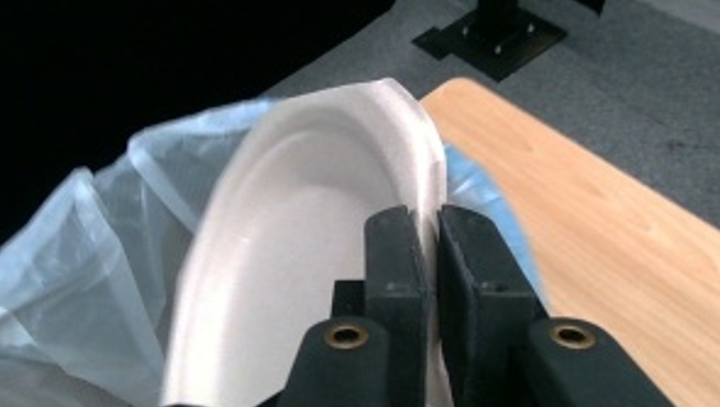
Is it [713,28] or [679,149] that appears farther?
[713,28]

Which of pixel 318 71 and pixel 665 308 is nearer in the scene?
pixel 665 308

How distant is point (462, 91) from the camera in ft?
2.121

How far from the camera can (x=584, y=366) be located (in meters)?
0.064

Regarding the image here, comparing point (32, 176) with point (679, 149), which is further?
point (679, 149)

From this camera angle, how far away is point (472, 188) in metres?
0.208

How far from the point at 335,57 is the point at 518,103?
60.4 cm

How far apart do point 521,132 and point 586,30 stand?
49.20 inches

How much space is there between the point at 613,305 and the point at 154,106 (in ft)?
3.581

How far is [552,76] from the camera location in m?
1.528

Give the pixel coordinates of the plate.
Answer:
(289,259)

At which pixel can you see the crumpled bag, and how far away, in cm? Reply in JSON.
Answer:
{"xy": [18, 305], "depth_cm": 23.3}

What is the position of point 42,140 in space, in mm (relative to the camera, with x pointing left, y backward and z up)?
(654, -1114, 131)

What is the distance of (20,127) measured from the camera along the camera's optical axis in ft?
3.518

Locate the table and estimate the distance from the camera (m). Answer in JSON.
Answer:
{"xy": [652, 283], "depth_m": 0.458}

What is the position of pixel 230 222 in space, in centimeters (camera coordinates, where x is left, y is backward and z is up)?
(5.4, -22.4, -0.8)

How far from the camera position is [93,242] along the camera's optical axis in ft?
0.826

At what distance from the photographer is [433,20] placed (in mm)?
1774

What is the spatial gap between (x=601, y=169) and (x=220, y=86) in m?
1.018

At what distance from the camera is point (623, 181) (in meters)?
0.528
